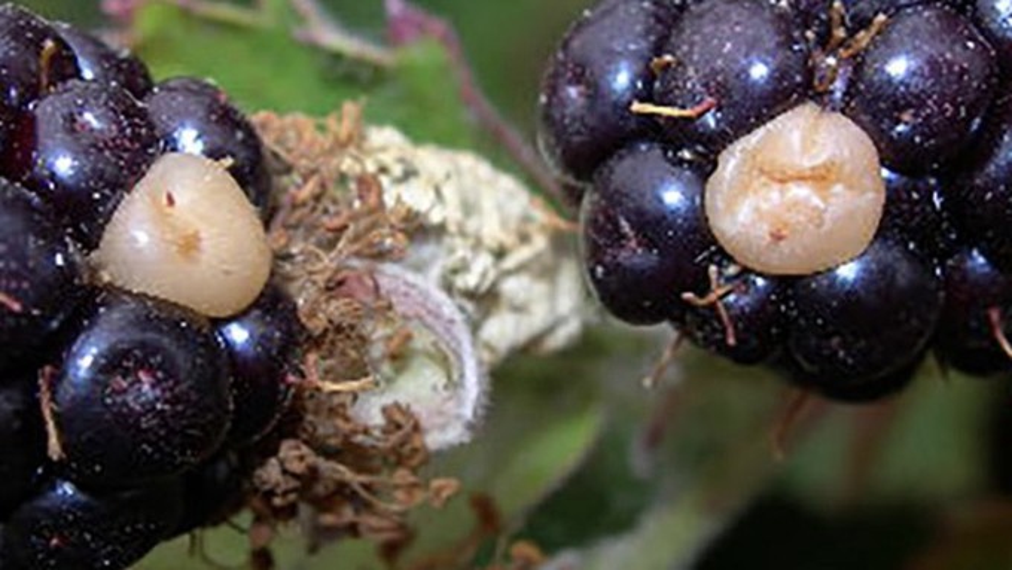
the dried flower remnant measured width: 1 cm.
